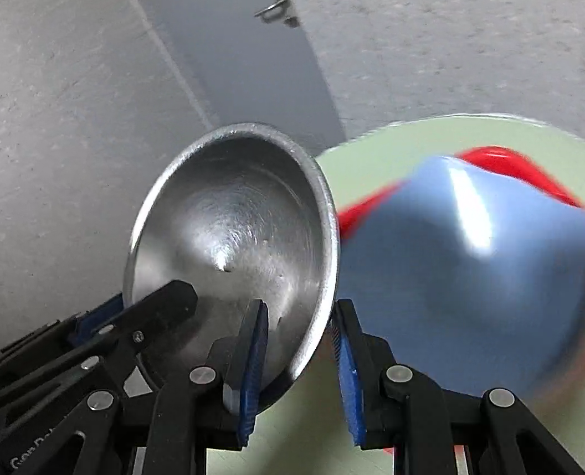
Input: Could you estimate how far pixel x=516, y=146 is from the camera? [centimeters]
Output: 35.2
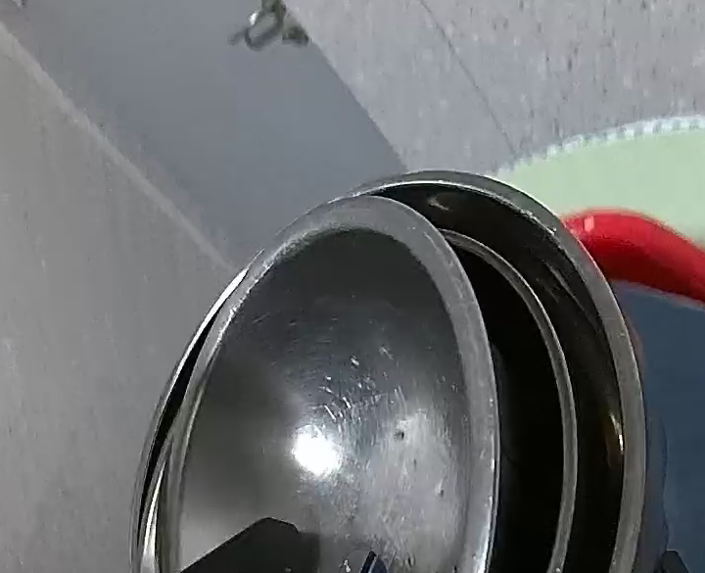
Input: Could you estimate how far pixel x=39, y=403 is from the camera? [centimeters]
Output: 144.8
